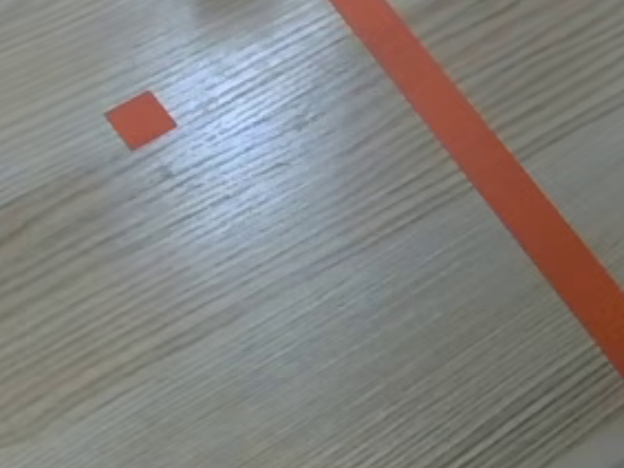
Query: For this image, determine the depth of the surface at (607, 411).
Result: 29.1 cm.
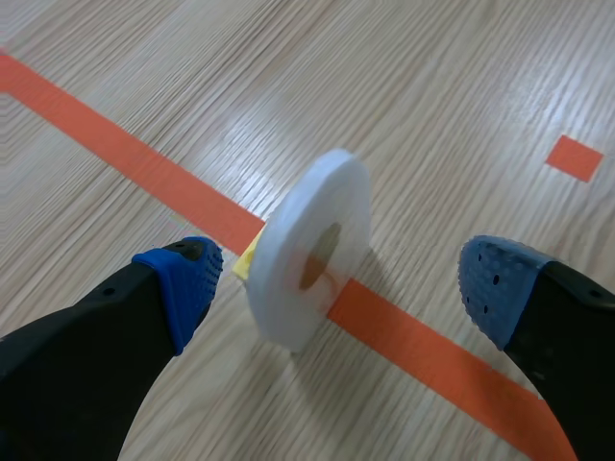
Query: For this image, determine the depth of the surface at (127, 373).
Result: 8.3 cm.
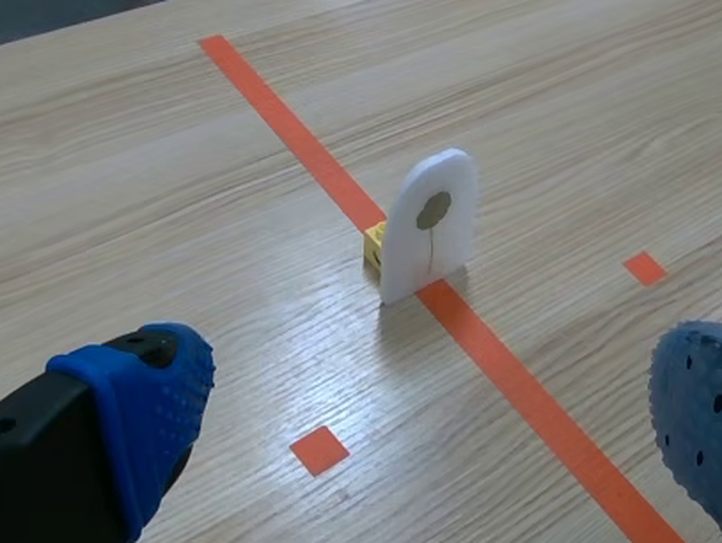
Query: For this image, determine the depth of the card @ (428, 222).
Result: 34.2 cm.
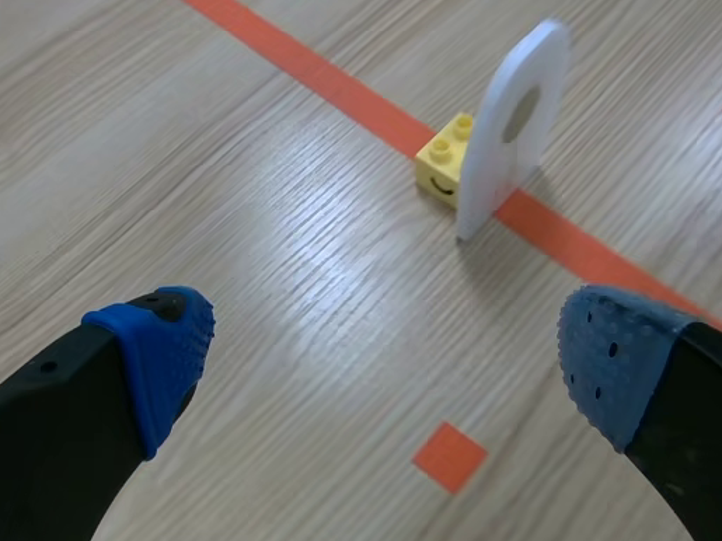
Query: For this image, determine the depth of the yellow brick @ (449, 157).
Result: 22.4 cm.
